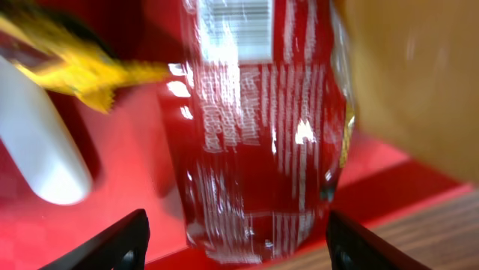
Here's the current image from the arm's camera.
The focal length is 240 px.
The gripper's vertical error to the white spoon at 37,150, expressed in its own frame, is 0.029 m up.
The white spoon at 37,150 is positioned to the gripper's left.
